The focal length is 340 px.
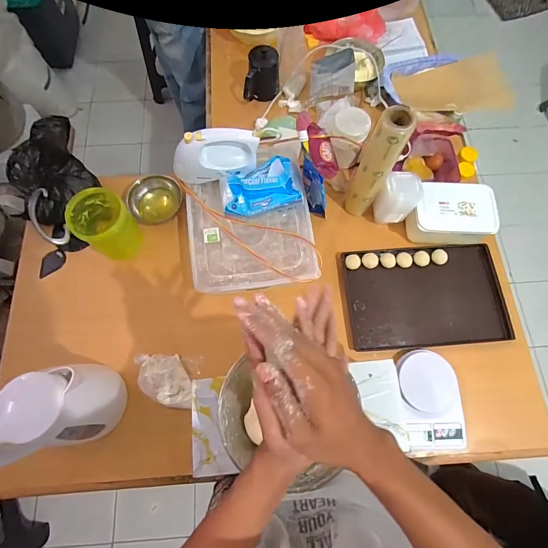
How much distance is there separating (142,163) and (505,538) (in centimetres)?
216.3

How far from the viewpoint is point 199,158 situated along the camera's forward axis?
29.60 inches

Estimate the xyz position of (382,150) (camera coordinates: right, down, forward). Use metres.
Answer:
(0.208, -0.237, 0.651)

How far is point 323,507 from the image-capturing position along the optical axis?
40.8 centimetres

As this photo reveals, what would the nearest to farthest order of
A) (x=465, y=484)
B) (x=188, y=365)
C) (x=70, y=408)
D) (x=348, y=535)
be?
(x=348, y=535), (x=70, y=408), (x=188, y=365), (x=465, y=484)

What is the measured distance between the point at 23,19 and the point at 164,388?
6.468 ft

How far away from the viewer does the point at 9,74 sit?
1490mm

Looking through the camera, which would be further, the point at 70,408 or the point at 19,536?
the point at 19,536

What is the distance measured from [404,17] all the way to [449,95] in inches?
17.39

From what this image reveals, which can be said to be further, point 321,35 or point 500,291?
point 321,35

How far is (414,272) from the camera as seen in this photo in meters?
0.832

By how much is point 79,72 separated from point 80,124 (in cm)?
46.6

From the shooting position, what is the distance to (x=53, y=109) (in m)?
1.678

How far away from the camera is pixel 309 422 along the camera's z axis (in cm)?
28.6

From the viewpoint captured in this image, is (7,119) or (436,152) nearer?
(436,152)

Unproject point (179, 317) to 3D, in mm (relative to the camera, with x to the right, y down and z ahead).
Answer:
(-223, 103, 799)

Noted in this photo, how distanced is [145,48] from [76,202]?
1279mm

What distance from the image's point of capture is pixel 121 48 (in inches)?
81.99

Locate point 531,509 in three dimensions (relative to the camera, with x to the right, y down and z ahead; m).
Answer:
(0.901, 0.823, 1.187)

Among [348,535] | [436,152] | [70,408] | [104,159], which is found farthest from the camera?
[104,159]

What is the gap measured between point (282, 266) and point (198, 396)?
32.6 cm

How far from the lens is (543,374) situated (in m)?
1.599

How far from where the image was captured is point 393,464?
308 mm
